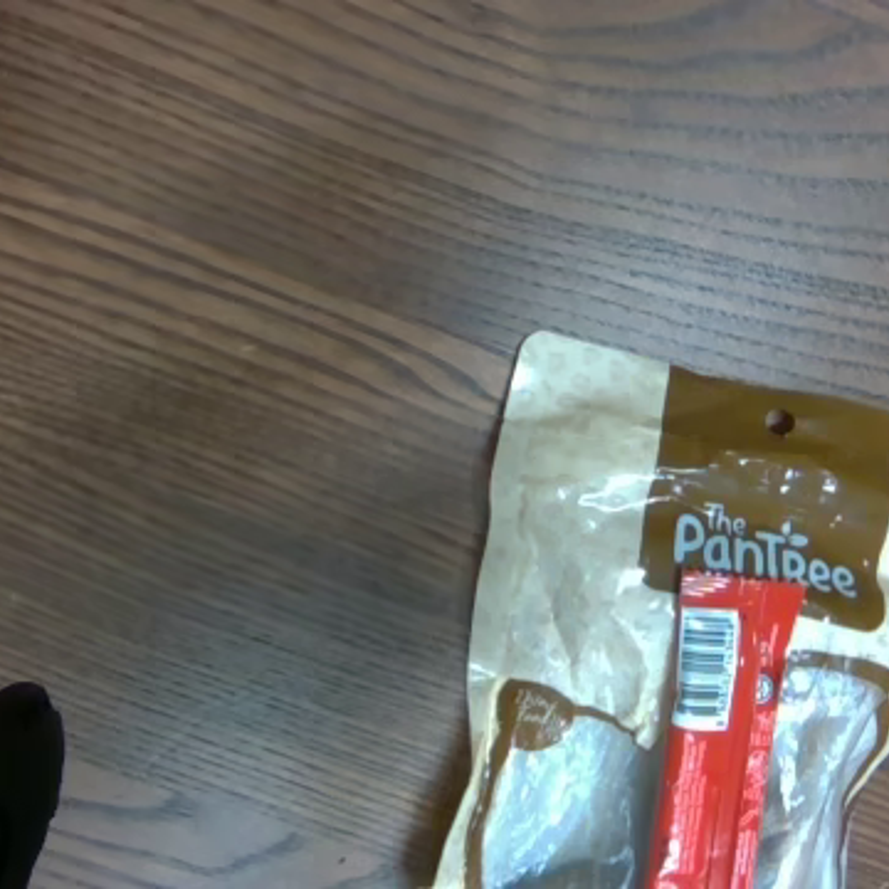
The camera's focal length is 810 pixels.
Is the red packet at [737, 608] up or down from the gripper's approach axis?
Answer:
It's down in the gripper's frame.
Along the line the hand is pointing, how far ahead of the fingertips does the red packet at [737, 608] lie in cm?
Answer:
Approximately 10.2cm.
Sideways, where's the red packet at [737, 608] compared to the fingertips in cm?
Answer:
Should be 7.1cm to the right.
